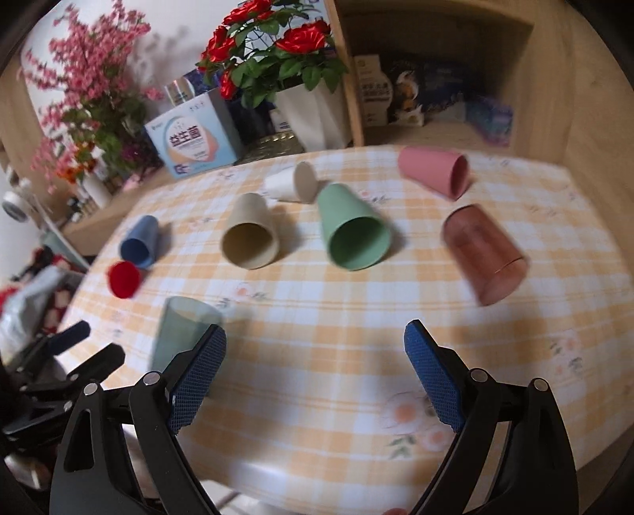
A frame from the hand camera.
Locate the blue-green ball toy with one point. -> There isn't a blue-green ball toy in this view.
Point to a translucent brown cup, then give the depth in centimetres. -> <484, 254>, 18.7 centimeters
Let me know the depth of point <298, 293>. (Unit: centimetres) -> 27.7 centimeters or so.
